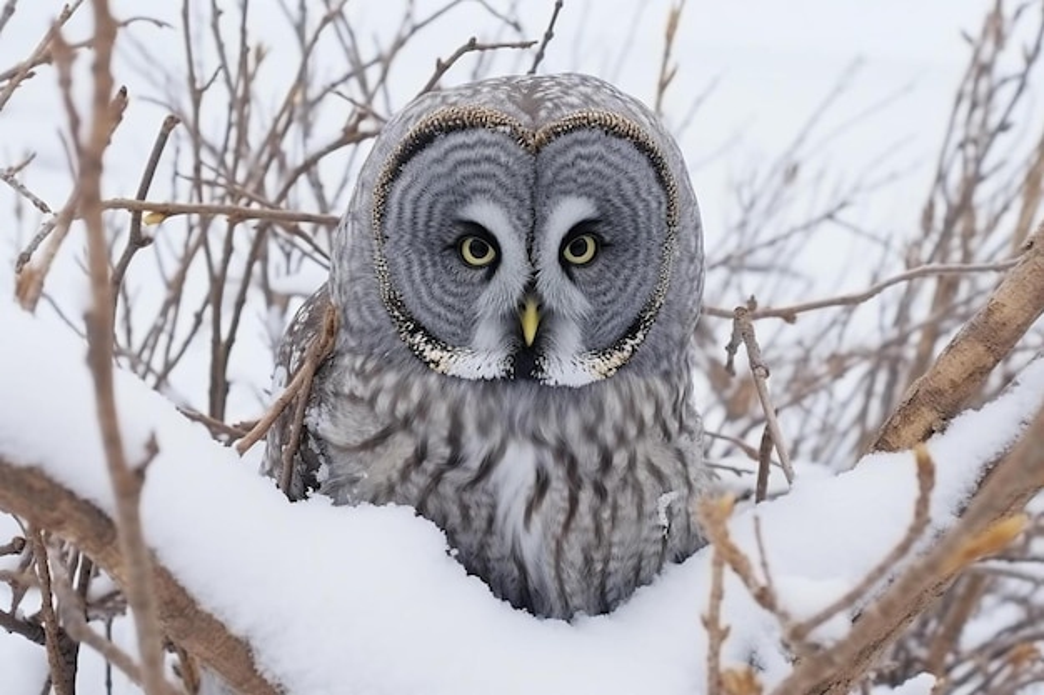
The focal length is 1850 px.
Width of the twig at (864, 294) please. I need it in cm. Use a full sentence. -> The twig at (864, 294) measures 0.7 cm across.
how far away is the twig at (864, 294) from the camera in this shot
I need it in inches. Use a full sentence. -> The estimated depth of the twig at (864, 294) from the camera is 50.4 in.
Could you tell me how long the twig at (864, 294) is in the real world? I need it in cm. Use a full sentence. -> Along its longest axis, the twig at (864, 294) measures 22.0 cm.
